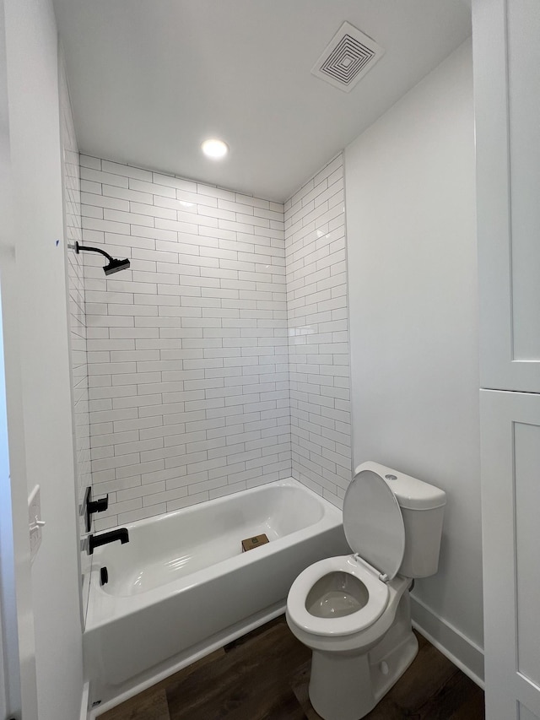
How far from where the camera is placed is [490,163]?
0.68 metres

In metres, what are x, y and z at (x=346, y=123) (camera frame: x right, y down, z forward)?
(0.42, -1.30, 1.55)

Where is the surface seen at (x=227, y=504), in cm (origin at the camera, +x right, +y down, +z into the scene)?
(-32, 108, 212)

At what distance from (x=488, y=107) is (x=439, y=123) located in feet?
2.53

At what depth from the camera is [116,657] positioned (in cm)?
119

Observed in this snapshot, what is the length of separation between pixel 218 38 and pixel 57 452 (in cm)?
161

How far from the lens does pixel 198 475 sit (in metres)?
2.06

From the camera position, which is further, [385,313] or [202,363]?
[202,363]

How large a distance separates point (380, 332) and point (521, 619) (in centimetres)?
120

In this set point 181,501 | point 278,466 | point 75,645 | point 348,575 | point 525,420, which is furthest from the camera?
point 278,466

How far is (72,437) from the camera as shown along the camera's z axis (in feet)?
3.53

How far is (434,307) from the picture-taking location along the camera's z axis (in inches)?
52.0

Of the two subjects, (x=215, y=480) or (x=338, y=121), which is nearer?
(x=338, y=121)

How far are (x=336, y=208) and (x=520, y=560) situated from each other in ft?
6.16

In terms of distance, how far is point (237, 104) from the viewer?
1.40 meters

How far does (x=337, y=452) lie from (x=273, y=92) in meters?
2.03

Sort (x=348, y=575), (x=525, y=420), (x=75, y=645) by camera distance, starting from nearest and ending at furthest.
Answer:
(x=525, y=420)
(x=75, y=645)
(x=348, y=575)

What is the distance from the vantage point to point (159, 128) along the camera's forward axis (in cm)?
153

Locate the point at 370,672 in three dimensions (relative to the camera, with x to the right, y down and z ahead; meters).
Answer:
(0.43, 1.34, 1.21)

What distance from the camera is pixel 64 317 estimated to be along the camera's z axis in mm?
1035

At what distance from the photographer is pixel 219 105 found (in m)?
1.40

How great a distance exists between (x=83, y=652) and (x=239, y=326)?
1867mm

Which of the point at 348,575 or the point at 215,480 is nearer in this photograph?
the point at 348,575
